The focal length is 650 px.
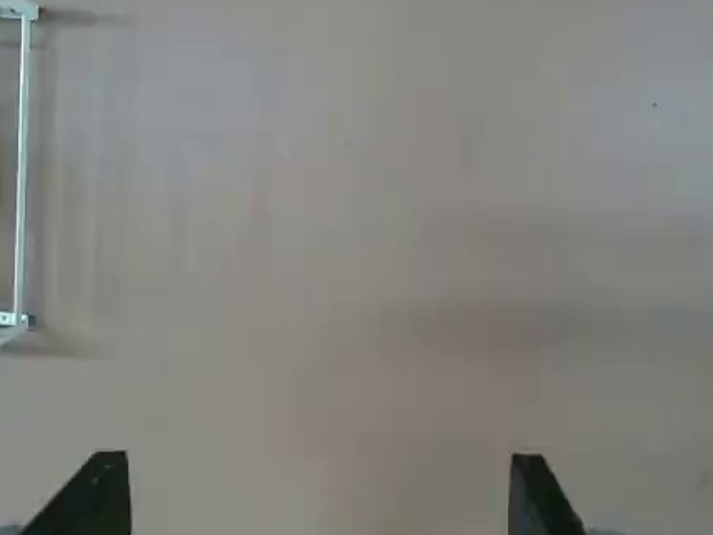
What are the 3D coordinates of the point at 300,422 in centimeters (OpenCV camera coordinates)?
(-5.8, 16.0, 67.1)

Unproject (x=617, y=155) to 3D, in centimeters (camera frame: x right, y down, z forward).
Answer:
(25.5, -10.9, 62.8)

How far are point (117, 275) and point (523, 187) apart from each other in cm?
41.2

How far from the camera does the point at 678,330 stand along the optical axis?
656 millimetres

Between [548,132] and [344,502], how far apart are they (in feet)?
1.419

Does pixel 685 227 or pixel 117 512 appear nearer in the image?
pixel 117 512

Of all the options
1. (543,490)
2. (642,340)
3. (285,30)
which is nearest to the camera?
(543,490)

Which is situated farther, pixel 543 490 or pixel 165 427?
pixel 165 427

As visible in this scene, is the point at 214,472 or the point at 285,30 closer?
the point at 285,30

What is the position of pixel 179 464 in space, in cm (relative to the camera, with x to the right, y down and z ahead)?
(-18.5, 20.5, 67.7)

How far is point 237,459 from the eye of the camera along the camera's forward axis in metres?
0.677

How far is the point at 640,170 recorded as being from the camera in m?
0.630

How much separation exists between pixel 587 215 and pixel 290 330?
31.7cm

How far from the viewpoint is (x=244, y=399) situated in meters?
0.666

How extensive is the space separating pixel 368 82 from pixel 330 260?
177 millimetres

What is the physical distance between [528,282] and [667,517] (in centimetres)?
30.1

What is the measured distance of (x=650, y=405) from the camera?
2.196 feet

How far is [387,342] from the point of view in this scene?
657 millimetres

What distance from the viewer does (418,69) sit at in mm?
613

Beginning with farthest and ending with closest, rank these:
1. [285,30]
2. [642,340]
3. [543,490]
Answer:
[642,340] → [285,30] → [543,490]

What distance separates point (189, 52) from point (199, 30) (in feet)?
0.073

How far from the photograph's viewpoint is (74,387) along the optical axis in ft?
2.176

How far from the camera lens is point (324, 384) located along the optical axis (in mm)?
664
